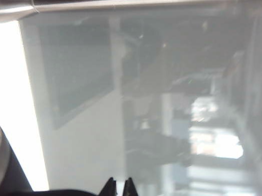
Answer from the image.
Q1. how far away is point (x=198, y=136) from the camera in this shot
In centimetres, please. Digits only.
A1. 34.0

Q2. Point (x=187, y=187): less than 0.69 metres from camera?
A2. yes

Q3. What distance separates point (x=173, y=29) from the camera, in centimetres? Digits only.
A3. 30.1

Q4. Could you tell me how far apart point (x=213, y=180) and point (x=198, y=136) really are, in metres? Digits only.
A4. 0.082

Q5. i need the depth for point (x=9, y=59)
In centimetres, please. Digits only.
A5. 36.9

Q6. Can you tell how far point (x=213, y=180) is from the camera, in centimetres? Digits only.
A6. 35.9

